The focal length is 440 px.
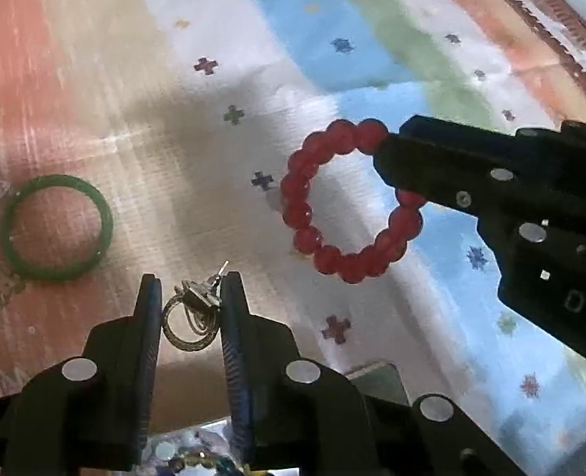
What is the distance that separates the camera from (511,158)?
0.406ft

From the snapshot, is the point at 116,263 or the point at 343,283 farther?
the point at 343,283

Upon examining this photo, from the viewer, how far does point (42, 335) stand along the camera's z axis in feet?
0.69

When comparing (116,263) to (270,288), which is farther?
(270,288)

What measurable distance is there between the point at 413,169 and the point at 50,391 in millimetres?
116

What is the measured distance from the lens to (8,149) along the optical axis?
9.72 inches

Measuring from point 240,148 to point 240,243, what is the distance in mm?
74

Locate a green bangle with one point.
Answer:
(54, 236)

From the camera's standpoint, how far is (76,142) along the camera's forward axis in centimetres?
26.9

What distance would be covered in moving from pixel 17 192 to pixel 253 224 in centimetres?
15.7

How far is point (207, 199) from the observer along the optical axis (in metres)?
0.29

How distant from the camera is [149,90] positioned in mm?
306

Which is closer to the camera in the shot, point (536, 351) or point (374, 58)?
point (536, 351)

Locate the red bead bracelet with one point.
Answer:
[350,207]

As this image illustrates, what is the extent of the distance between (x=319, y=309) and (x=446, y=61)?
337 mm

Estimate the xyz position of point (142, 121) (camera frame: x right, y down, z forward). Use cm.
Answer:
(-10.6, -8.4, 29.3)

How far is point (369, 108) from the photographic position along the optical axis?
365 mm

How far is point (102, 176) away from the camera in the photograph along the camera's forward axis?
10.50 inches

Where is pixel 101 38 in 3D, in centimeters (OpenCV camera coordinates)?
(-15.4, -16.6, 31.3)
